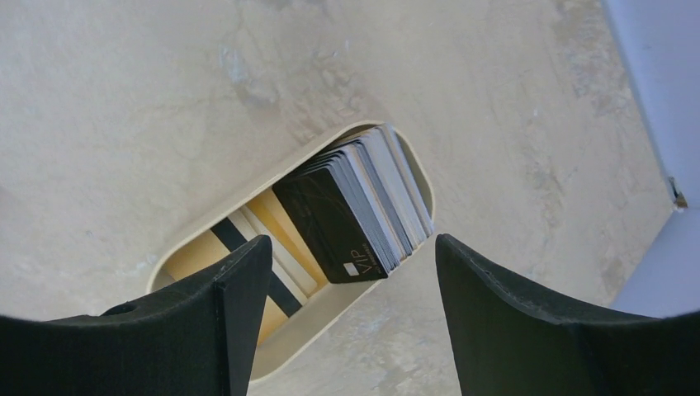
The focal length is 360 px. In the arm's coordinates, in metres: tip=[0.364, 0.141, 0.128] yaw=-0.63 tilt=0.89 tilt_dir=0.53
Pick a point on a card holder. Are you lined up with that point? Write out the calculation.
Card holder: pixel (333, 297)
Spot straight below the gripper: (283, 210)
Error right in the picture ≈ 0.031 m
Error up in the picture ≈ -0.061 m
Picture right, in the arm's axes = (cos(yaw), sin(yaw)) = (cos(-0.63), sin(-0.63)) = (0.808, -0.589)
Picture up, in the arm's axes = (-sin(yaw), cos(yaw)) = (0.589, 0.808)
Move = error right * picture right + error up * picture up = 0.031 * (0.808, -0.589) + (-0.061) * (0.589, 0.808) = (-0.011, -0.068) m
New position = tip + move = (0.364, 0.141) + (-0.011, -0.068) = (0.353, 0.073) m
Length of the move = sqrt((-0.011)^2 + (-0.068)^2) = 0.069 m
Lined up (within 0.02 m)? 0.069 >= 0.02, so no
